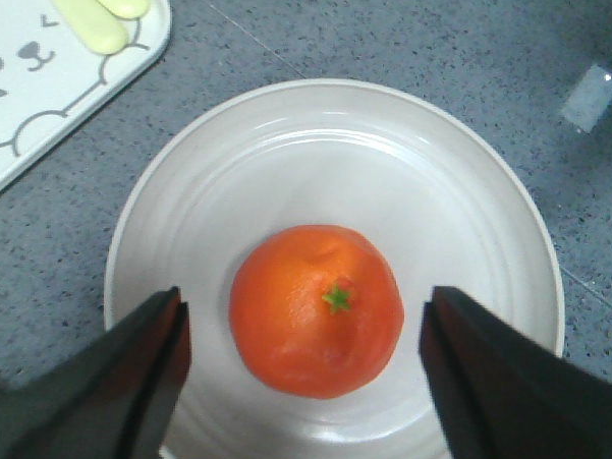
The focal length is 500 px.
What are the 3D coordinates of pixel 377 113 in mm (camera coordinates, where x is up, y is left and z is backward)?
(59, -36, -249)

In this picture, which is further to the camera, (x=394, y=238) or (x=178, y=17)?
(x=178, y=17)

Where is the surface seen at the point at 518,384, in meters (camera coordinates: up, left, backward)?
(-0.023, -0.032, -0.078)

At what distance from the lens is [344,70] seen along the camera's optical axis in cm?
27.7

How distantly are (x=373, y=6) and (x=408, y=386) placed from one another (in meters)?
0.210

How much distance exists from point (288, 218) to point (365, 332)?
0.086 metres

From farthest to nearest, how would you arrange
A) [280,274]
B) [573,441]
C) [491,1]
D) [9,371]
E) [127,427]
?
[491,1] → [9,371] → [280,274] → [127,427] → [573,441]

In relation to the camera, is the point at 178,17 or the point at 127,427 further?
the point at 178,17

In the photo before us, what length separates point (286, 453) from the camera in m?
0.221

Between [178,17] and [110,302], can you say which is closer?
[110,302]

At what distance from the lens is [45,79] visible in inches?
9.97

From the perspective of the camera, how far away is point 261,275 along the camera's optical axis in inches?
7.46

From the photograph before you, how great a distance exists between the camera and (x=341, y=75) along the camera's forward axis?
10.87 inches

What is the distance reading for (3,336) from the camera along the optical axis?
223 mm

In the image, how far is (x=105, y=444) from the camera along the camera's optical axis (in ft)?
0.267

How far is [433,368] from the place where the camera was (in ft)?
0.376

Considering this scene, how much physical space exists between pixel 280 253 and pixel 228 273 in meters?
0.059

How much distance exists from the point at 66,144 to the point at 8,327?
9.0cm

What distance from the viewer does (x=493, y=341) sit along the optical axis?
0.088m

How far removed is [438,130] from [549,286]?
8.9 centimetres

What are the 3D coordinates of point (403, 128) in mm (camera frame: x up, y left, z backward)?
(51, -50, -252)

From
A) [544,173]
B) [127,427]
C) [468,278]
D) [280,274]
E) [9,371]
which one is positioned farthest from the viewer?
[544,173]

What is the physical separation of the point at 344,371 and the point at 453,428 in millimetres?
81
